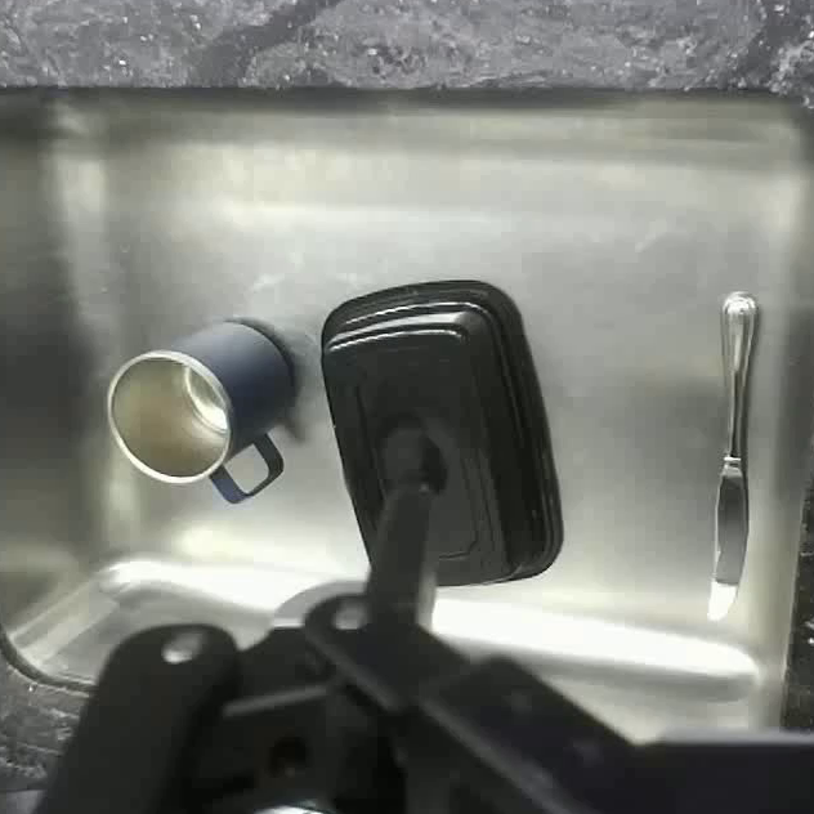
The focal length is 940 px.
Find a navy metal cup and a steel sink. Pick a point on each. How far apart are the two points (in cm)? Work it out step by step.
Navy metal cup: pixel (233, 380), depth: about 62.8 cm
Steel sink: pixel (651, 251), depth: about 60.5 cm
Offset in the image plane: about 28.6 cm
Depth offset = 62.8 - 60.5 = 2.3 cm
Distance = sqrt(offset in the image plane^2 + depth offset^2) = sqrt(28.6^2 + 2.3^2) = 28.7 cm
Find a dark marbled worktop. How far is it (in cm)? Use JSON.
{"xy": [496, 16], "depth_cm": 43.9}
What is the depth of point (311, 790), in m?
0.116
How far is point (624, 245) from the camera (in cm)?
60.8
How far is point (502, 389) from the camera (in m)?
0.623
